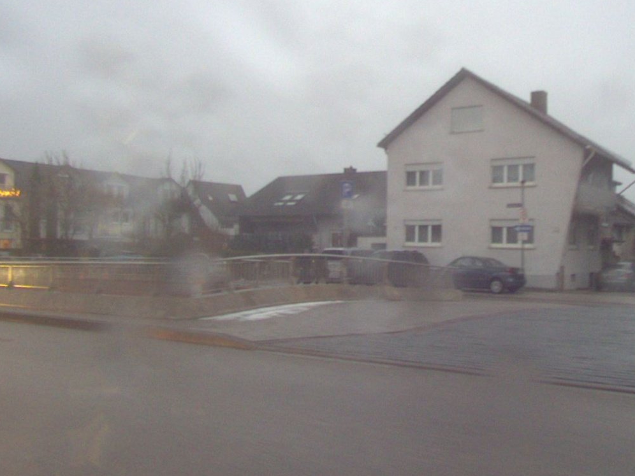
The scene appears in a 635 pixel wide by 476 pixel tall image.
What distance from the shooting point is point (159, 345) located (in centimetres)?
1018

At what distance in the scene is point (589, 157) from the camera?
101 feet

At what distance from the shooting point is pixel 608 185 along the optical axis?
3400cm

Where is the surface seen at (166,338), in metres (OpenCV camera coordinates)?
(-2.39, 1.58, 10.74)

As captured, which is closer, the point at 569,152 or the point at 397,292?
the point at 397,292

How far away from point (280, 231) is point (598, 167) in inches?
1115

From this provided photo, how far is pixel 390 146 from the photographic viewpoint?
3258 centimetres

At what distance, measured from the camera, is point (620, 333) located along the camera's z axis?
868 centimetres

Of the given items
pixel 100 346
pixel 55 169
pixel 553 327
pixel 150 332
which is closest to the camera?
pixel 553 327

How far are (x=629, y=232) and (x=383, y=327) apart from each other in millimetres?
35266

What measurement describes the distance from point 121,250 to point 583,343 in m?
41.4

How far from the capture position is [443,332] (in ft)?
30.8

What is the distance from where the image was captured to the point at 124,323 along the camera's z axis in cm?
1204

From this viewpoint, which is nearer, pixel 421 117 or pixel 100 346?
pixel 100 346

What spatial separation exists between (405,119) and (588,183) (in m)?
9.81

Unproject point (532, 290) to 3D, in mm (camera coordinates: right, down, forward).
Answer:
(9346, 2233, 26649)

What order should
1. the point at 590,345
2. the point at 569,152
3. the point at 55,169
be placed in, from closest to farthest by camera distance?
the point at 590,345 < the point at 569,152 < the point at 55,169

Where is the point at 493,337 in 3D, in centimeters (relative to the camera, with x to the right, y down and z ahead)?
(253, 139, 885)

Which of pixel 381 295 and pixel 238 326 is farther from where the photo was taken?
pixel 381 295

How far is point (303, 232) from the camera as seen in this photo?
158ft

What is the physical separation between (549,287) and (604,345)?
2013cm

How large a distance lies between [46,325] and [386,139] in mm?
21828

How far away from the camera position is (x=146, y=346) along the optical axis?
10.2 metres
